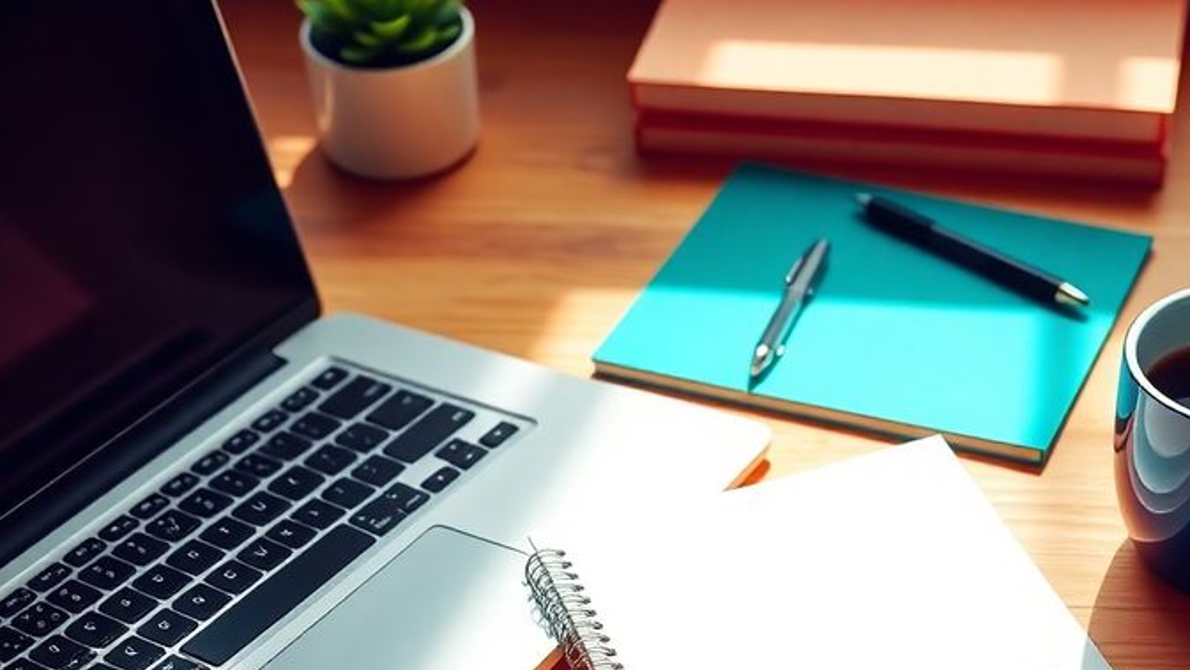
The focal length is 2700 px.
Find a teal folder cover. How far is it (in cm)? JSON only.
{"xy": [876, 315], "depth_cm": 109.1}
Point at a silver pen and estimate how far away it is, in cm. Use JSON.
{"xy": [789, 308], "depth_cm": 108.9}
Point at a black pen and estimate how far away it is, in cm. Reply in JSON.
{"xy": [968, 251], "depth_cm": 111.2}
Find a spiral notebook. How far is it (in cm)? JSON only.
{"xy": [810, 644], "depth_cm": 94.0}
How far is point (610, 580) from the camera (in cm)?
95.6
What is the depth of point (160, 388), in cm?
102.9
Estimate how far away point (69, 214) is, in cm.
99.0
